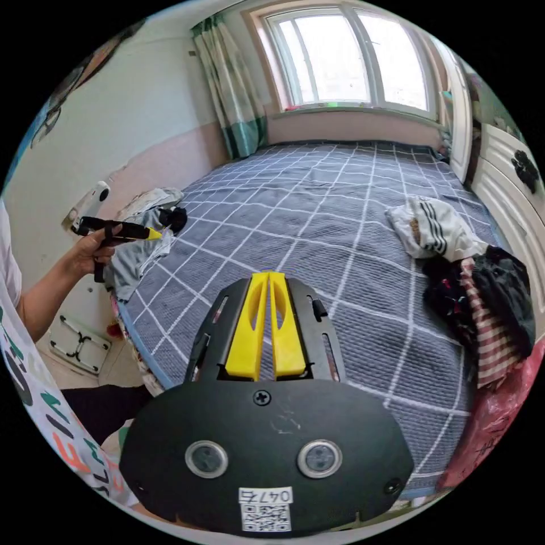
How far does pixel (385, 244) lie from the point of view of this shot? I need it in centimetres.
43.4cm
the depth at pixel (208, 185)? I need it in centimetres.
121.7cm
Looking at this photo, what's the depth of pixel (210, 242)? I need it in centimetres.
65.8cm
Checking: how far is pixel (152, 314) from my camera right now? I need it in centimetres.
47.7cm
